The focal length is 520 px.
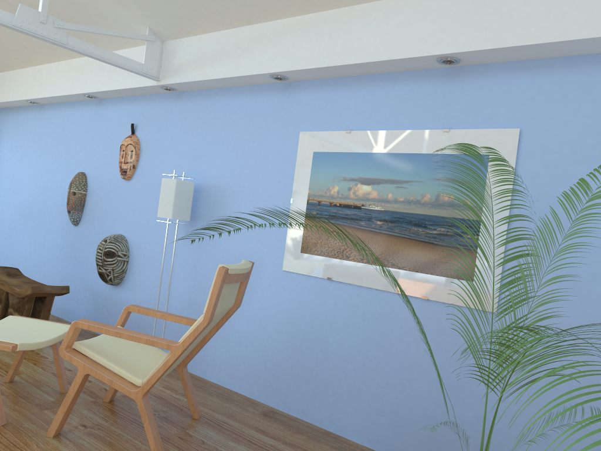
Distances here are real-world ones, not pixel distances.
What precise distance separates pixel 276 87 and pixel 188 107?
3.07 ft

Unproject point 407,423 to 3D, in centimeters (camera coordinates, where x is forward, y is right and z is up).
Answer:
(288, 59, -109)

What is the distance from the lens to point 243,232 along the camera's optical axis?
3.76 meters

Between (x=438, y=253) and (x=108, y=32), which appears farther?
(x=108, y=32)

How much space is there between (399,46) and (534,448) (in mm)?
2153

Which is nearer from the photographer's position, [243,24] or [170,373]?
[243,24]

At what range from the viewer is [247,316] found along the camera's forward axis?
3.67m

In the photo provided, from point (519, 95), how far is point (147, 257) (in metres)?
3.15

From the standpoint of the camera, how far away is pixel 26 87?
5.64 meters

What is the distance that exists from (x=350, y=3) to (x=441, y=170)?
44.5 inches

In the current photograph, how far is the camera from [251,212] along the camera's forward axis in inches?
147

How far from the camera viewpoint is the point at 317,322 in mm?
3298

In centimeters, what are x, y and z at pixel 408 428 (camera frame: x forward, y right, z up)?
(287, 60, -112)

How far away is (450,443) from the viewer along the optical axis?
2721 millimetres

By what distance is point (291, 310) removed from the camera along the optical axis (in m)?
3.43

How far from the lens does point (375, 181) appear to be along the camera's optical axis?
3109mm

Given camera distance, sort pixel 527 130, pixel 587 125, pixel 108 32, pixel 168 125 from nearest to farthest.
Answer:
1. pixel 587 125
2. pixel 527 130
3. pixel 108 32
4. pixel 168 125

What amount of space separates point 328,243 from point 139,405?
143 centimetres

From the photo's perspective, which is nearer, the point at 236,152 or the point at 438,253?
the point at 438,253

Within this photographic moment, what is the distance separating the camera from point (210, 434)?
115 inches

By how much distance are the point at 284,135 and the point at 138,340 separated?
171 centimetres

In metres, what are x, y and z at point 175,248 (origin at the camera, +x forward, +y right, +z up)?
(4.03, -0.97, -0.18)

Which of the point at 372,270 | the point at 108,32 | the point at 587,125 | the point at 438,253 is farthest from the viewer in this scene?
the point at 108,32
